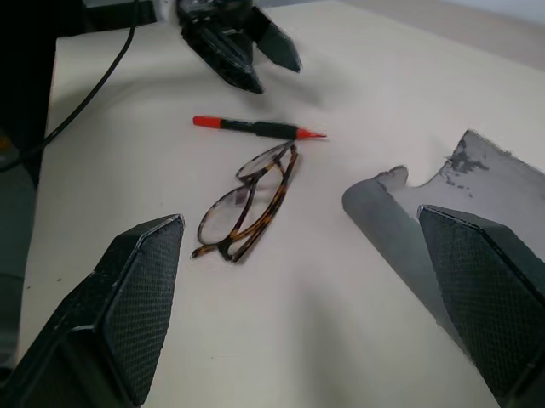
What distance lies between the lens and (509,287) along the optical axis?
63 mm

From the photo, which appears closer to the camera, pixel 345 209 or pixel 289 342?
pixel 289 342

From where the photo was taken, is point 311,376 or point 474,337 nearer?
point 474,337

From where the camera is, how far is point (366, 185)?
0.768 feet

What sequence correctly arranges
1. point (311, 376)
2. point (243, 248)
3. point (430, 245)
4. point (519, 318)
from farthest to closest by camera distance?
point (243, 248) > point (311, 376) > point (430, 245) > point (519, 318)

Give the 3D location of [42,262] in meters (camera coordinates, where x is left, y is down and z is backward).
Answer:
(0.166, 0.043, -0.242)

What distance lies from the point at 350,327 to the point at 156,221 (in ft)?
0.471

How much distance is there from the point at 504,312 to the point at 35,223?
0.313 m

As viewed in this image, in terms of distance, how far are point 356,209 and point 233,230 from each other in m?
0.087

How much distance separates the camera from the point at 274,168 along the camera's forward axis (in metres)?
0.301

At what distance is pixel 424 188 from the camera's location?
0.887ft

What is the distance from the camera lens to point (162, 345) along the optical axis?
0.079m

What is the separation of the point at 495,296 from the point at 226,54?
0.934 ft

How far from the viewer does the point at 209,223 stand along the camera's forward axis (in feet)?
0.848

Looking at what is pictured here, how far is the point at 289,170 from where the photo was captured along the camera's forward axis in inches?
11.30

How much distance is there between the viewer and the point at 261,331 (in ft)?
0.627

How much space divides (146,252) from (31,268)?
22.3 cm

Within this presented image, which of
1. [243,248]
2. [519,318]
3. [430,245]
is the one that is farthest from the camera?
[243,248]

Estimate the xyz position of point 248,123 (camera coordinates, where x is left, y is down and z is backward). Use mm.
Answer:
(21, -80, -335)

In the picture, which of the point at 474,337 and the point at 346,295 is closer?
the point at 474,337

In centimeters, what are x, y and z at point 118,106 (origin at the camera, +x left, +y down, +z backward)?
(18.1, -11.7, -40.0)

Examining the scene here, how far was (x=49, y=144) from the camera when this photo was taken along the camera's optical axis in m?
0.352

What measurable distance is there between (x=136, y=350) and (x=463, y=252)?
7.5 centimetres
